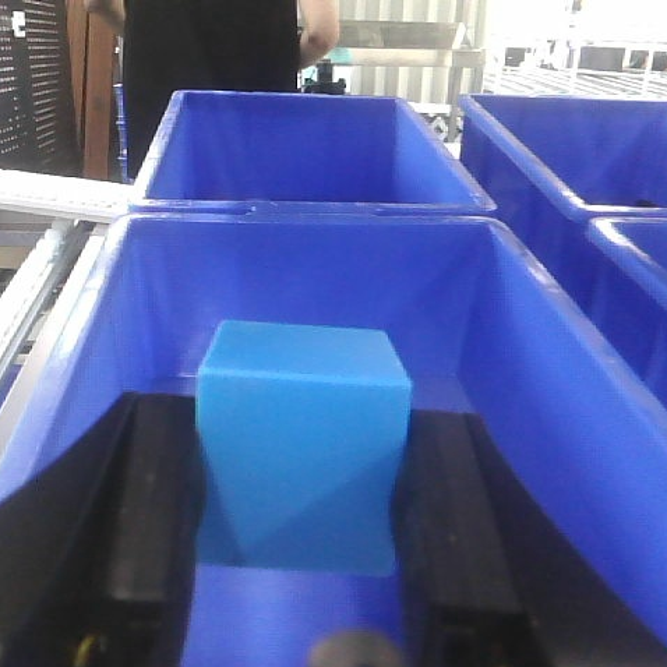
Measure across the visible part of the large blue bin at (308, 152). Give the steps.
True size ≈ 33.2 cm
Edges: (150, 151), (449, 153)
Size in pixels = √((449 − 150)² + (153 − 151)²) = 299 px
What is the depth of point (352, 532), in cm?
12.4
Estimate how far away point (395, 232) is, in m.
0.617
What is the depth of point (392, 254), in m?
0.627
